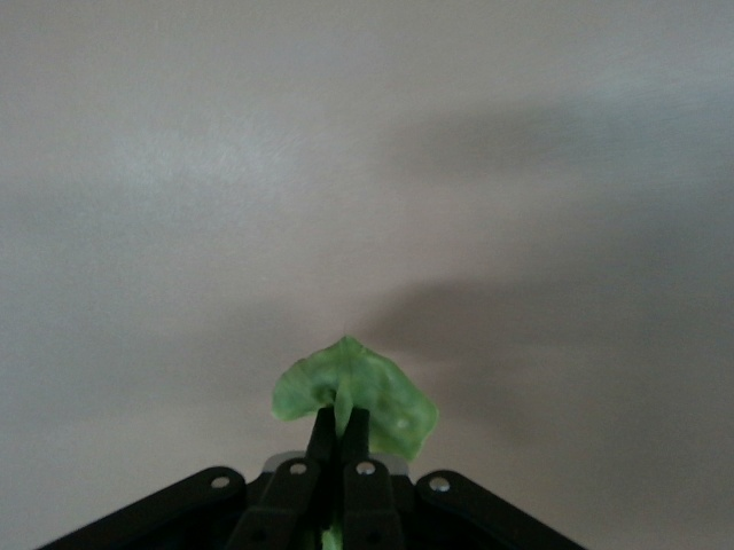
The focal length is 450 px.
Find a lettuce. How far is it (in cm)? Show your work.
Position in the image: (372, 395)
Endpoints: (290, 368), (436, 422)
Size in pixels = √((436 - 290)² + (422 - 368)²) = 156 px
Real size ≈ 5.6 cm
Distance from the camera = focal length × real size / size in pixels = 450 × 5.6 / 156 = 16.2 cm
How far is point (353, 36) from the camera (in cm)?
22.8
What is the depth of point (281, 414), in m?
0.164
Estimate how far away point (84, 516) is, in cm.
31.5
